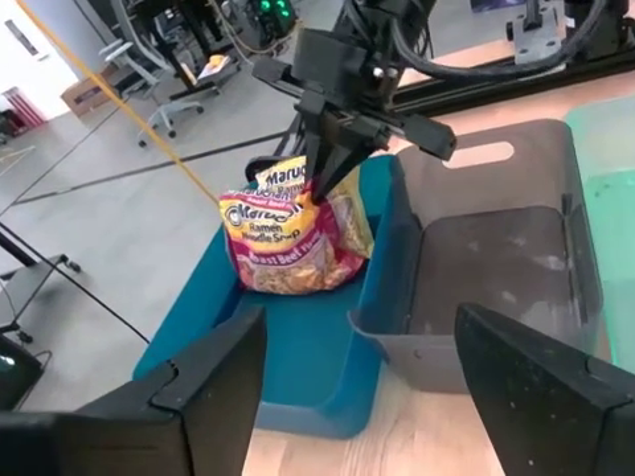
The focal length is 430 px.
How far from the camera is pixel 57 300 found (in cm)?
254.1

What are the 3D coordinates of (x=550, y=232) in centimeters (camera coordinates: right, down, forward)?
(19.0, -0.5, 34.6)

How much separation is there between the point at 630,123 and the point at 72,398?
2147 millimetres

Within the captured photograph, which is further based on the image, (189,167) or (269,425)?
(189,167)

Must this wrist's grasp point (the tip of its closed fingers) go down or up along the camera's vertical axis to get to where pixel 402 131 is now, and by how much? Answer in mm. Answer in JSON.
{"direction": "up", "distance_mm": 98}

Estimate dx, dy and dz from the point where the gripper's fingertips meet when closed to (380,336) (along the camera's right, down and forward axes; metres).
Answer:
(0.028, 0.039, 0.148)

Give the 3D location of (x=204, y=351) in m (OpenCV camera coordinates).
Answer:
(-0.021, 0.021, 0.078)

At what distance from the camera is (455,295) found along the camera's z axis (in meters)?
0.34

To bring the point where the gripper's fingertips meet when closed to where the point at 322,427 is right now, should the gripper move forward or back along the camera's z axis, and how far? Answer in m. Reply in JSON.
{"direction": "forward", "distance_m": 0.174}

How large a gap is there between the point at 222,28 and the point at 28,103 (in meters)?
2.89

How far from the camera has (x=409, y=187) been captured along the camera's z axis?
1.321ft

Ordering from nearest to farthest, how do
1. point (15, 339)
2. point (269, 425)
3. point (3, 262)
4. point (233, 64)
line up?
point (269, 425), point (15, 339), point (3, 262), point (233, 64)

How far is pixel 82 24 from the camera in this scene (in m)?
4.78

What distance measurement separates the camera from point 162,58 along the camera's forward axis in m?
3.85

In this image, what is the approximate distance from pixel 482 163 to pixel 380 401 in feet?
0.70

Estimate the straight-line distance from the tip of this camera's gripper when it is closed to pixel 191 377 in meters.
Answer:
0.05

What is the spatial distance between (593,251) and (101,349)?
2.19 meters

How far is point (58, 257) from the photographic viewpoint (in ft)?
8.91

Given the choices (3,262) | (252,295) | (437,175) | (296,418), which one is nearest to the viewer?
(296,418)

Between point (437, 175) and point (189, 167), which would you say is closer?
point (437, 175)

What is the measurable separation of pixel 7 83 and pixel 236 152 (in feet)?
12.91

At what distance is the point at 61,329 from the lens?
229.2cm

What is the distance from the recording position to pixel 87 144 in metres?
4.66

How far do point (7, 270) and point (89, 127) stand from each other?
2.79m

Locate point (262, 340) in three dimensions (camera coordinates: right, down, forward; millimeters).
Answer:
(-12, 23, 97)

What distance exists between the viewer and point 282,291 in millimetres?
420
